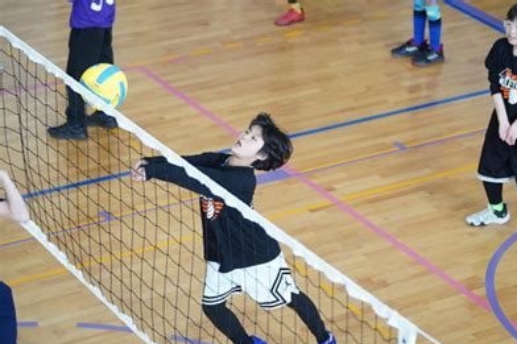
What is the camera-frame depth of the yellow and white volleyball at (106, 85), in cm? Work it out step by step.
Opposite edges: (85, 70), (125, 100)
True size across the view ≈ 30.4 cm
Apparent size = √((125 - 85)² + (100 - 70)²) = 50 px
Focal length ≈ 1920 px
Depth = focal length · true size / apparent size = 1920 · 30.4 / 50 = 1167.4 cm
